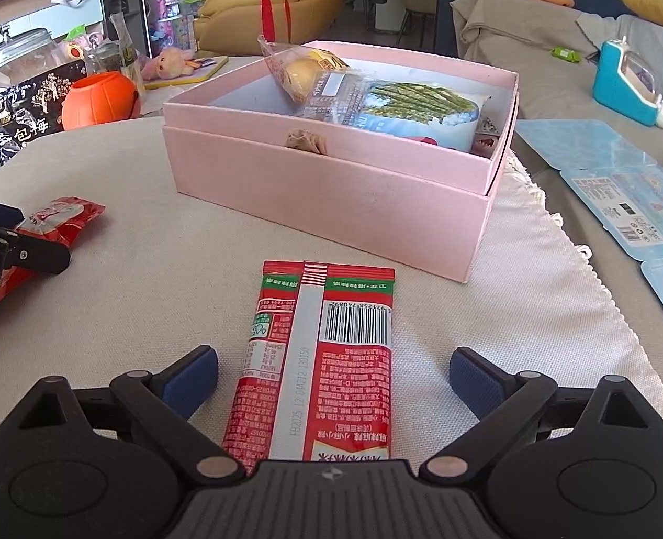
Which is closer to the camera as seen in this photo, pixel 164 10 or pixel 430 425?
pixel 430 425

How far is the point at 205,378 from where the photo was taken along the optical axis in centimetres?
12.7

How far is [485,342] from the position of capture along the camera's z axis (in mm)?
158

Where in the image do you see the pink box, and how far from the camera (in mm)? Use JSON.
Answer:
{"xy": [327, 200], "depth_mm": 192}

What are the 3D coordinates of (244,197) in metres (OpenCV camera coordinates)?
(-0.051, -0.042, 0.220)

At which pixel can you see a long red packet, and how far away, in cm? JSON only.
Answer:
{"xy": [322, 358], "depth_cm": 14.8}

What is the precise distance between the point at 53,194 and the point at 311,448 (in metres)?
0.293

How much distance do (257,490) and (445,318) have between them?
0.134 m

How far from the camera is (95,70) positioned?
23.10 inches

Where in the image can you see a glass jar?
(13,80)

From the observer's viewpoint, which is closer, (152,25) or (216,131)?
(216,131)

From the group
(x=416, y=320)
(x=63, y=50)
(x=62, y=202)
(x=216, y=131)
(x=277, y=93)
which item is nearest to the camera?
(x=416, y=320)

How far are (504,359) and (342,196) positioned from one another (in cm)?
10.6

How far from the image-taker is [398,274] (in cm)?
19.0

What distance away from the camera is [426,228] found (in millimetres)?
175

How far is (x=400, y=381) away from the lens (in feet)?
0.482

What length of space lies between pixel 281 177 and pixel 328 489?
0.549ft

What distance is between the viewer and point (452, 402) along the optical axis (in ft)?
0.455

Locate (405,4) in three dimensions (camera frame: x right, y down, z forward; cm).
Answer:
(57.0, -202.5, 245.9)

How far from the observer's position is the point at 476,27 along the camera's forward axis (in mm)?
1203
